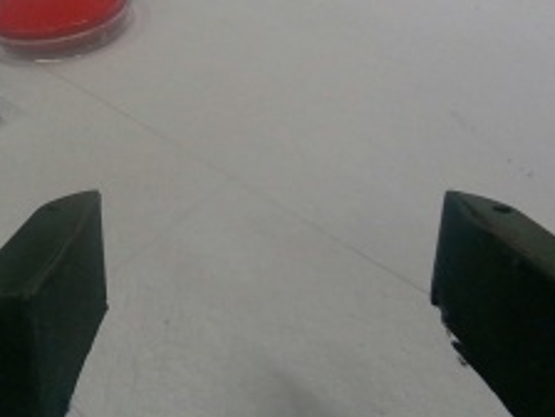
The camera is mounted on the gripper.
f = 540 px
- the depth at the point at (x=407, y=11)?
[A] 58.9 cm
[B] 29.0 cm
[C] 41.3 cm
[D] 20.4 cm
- B
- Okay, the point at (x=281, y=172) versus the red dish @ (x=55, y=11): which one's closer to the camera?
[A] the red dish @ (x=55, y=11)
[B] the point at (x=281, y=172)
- B
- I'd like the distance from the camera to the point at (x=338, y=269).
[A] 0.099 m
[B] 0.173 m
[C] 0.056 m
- B
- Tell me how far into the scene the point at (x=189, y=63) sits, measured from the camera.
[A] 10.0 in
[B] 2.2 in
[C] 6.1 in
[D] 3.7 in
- A
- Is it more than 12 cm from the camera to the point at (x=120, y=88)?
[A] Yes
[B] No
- A
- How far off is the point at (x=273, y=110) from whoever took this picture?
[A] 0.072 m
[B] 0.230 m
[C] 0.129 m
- B
